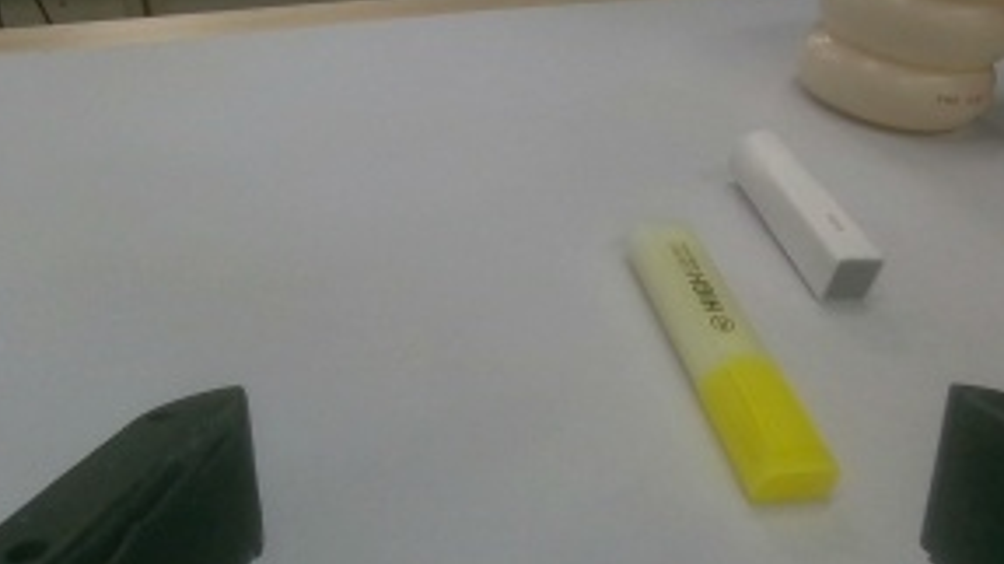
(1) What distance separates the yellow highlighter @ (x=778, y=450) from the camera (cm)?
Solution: Around 19.2 centimetres.
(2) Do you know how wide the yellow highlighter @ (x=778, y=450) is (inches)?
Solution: Maybe 0.8 inches.
